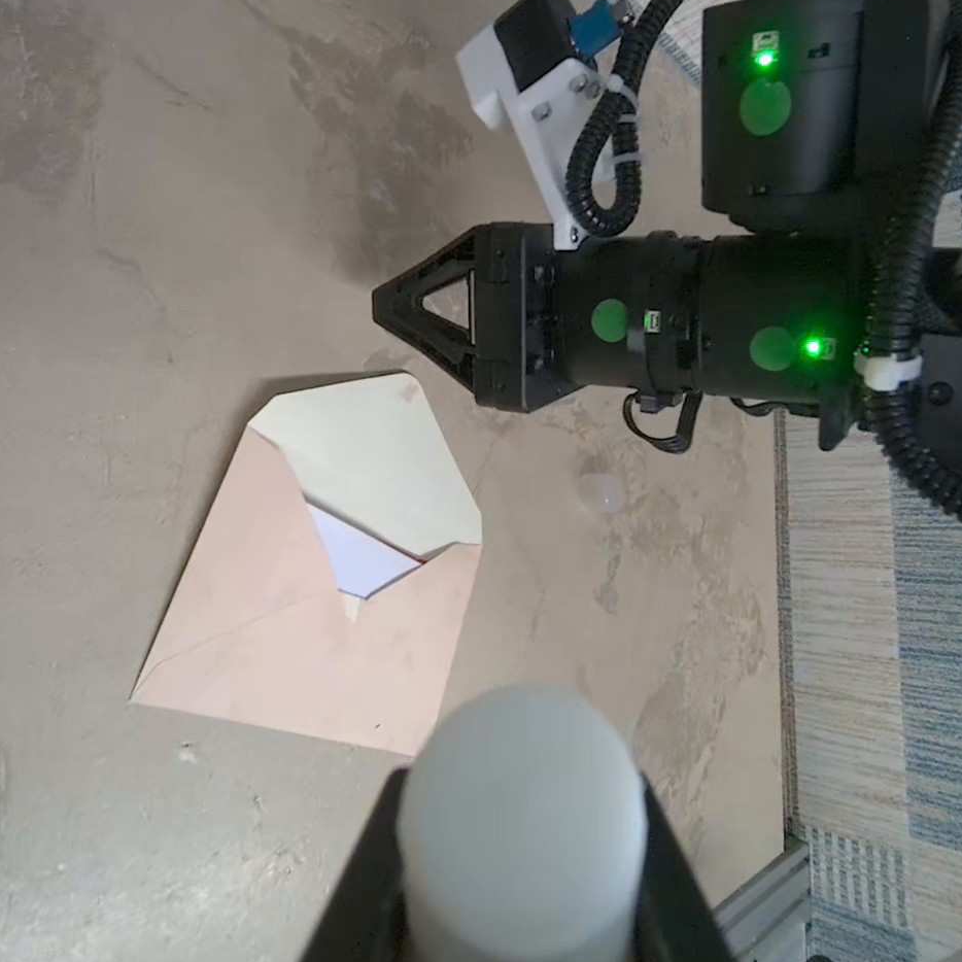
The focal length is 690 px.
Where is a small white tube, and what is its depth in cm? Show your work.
Location: (521, 825)
Opposite edges: (404, 870), (641, 870)
Size in pixels = 641 - 404 = 237 px
True size ≈ 2.2 cm
Distance from the camera = focal length × true size / size in pixels = 690 × 2.2 / 237 = 6.4 cm
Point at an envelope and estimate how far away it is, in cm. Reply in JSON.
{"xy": [281, 653], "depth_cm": 31.9}
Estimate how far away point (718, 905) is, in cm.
59.4
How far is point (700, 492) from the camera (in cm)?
62.9
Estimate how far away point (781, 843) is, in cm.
69.1
